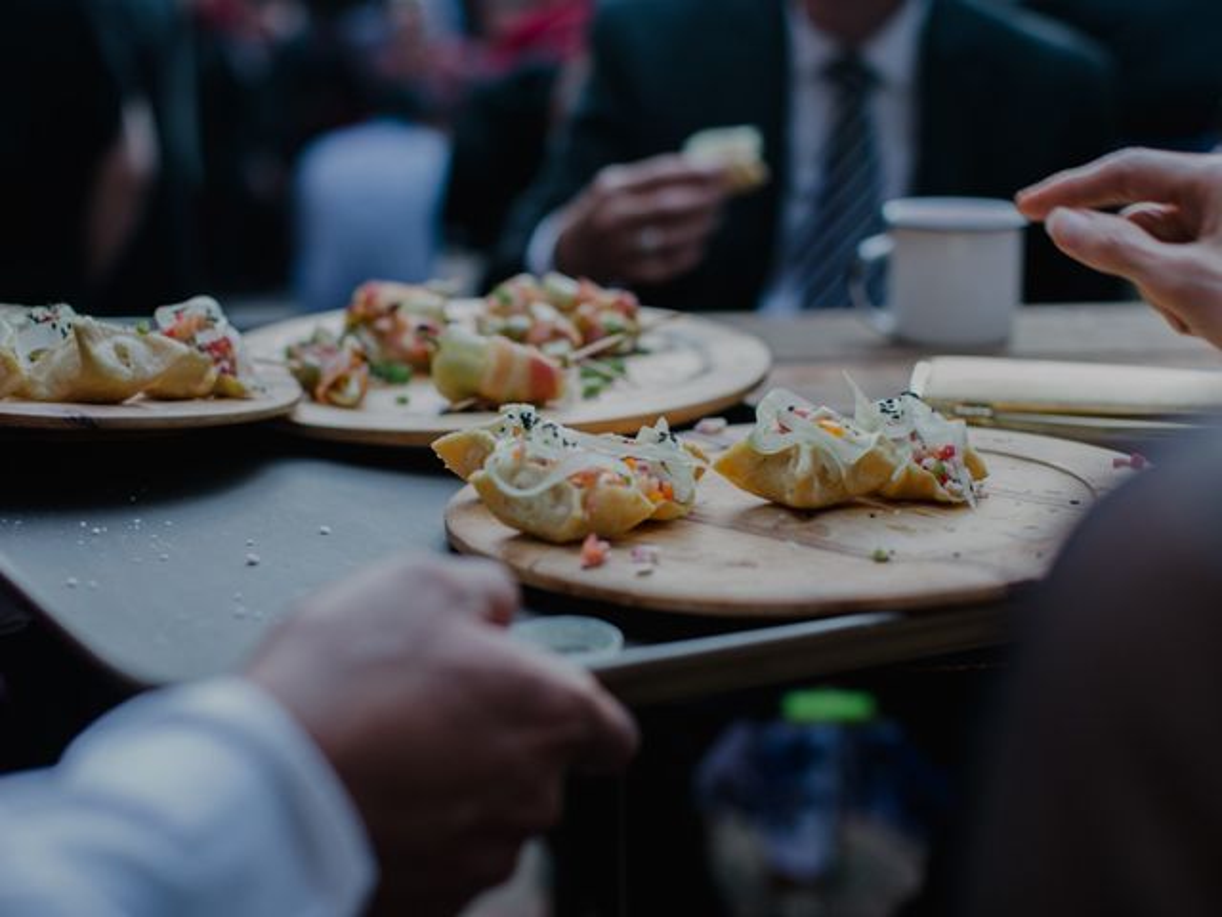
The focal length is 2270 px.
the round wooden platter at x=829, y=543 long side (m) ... 0.309
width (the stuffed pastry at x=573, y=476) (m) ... 0.051
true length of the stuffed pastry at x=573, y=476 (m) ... 0.120
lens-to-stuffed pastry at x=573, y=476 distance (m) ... 1.050
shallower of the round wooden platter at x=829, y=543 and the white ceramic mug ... round wooden platter
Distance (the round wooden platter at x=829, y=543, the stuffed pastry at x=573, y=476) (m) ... 0.122
